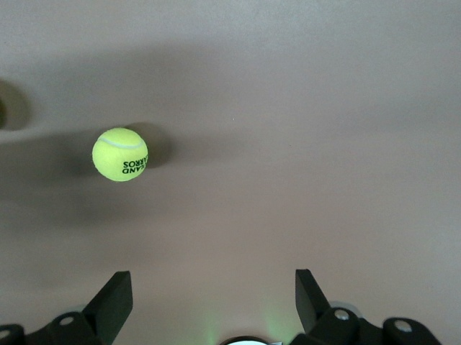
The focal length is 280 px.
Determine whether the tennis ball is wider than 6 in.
no
